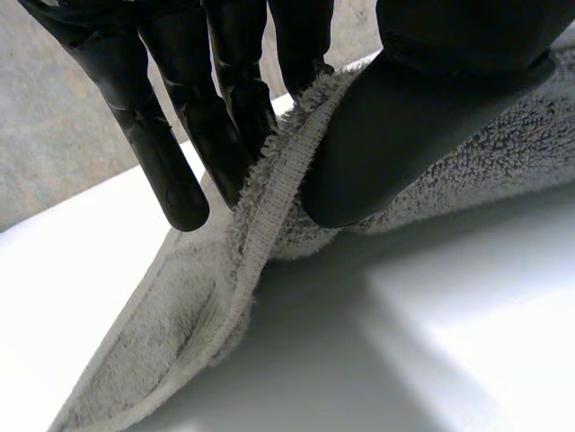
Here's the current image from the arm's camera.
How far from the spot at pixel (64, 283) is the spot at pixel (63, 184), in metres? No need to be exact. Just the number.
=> 0.36
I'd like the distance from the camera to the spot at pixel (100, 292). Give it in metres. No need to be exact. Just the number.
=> 0.28
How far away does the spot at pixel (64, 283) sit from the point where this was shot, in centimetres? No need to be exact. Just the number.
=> 32
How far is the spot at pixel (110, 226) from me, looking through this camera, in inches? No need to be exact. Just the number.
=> 16
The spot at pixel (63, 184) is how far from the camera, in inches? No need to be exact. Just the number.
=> 24
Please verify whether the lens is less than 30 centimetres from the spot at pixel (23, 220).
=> no
